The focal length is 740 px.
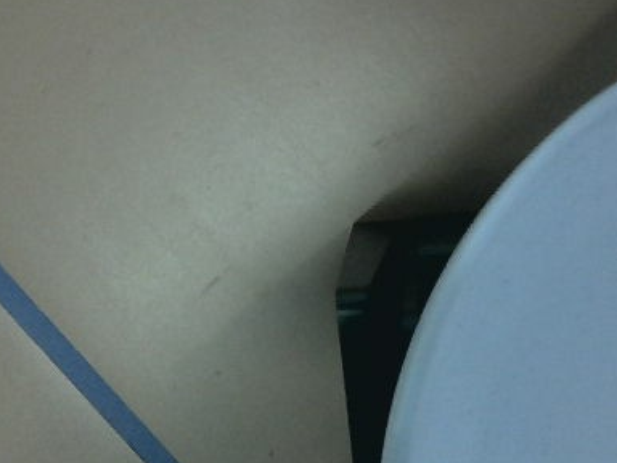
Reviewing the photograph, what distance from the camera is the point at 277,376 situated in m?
0.247

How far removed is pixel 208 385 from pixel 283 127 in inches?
3.54

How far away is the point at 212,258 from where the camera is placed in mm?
241

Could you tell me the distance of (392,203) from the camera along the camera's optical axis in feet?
0.757

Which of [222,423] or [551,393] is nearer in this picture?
[551,393]

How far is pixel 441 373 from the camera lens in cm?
17.7

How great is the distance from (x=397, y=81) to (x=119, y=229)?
100mm

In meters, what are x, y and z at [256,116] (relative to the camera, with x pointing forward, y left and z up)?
(0.230, 0.016, 0.035)

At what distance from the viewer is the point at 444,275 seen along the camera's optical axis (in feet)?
0.581

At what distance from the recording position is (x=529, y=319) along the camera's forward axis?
0.608 feet

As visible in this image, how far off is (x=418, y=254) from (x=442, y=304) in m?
0.031

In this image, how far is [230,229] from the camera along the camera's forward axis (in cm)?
23.8

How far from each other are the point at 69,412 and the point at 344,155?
0.130 m

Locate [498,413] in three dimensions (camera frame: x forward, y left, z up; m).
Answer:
(0.186, -0.048, -0.046)

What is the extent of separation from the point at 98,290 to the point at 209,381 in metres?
0.048

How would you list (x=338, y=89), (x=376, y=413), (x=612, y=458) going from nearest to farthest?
1. (x=376, y=413)
2. (x=612, y=458)
3. (x=338, y=89)

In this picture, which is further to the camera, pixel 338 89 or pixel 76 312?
pixel 76 312

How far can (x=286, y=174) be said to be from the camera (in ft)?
0.762

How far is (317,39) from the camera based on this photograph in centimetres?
22.3

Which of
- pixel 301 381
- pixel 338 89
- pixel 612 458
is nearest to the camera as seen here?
pixel 612 458

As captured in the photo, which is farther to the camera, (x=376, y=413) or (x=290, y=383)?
(x=290, y=383)

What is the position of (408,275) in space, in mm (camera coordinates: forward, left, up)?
(190, -26, -11)

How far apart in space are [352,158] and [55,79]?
9.5 cm
